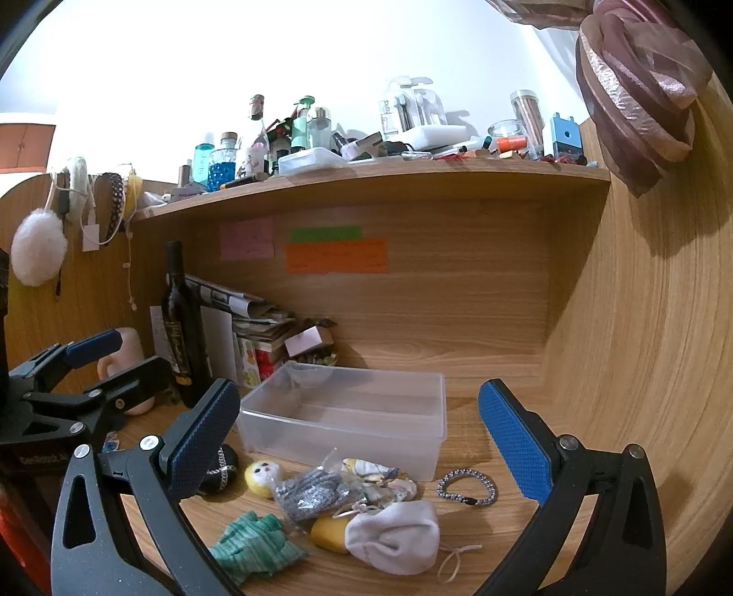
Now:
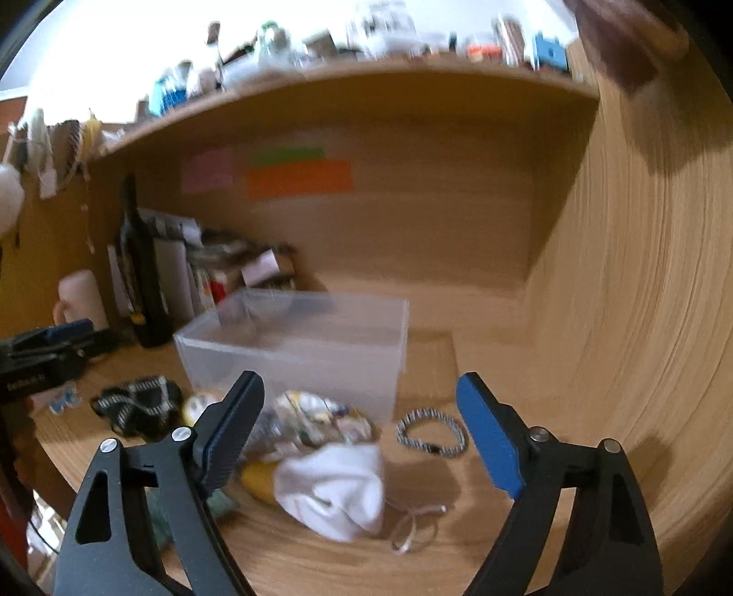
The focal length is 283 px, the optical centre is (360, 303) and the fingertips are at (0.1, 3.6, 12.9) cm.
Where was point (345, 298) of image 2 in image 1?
[383, 370]
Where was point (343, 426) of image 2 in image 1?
[394, 486]
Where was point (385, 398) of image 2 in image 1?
[428, 462]
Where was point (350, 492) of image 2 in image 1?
[411, 537]
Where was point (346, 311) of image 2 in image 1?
[385, 383]
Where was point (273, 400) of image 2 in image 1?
[335, 467]
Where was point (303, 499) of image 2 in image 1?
[372, 545]
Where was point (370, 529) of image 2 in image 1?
[427, 564]
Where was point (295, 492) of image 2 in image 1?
[364, 540]
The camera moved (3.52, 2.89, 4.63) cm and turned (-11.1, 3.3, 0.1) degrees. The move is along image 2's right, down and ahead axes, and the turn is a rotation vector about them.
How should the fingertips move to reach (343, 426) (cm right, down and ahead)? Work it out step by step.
Same point in image 1: (394, 486)
Lens distortion: too large to triangulate
Depth by eye ≈ 23.9 cm
Right of the camera ≈ -1.5 cm
Down from the camera ≈ 11.1 cm
Offset = (right, down, depth) - fingertips = (-1.5, 11.1, 23.9) - (0.1, 3.6, 12.9) = (-1.6, 7.5, 11.0) cm
If I closed now, would that point be between the fingertips? no
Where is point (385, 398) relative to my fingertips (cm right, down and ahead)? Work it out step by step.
Same point in image 1: (428, 462)
Lens distortion: too large to triangulate
Depth by eye ≈ 25.3 cm
Right of the camera ≈ 2.4 cm
Down from the camera ≈ 8.9 cm
Offset = (right, down, depth) - fingertips = (2.4, 8.9, 25.3) - (0.1, 3.6, 12.9) = (2.3, 5.3, 12.4) cm
If I closed now, would that point be between the fingertips? no
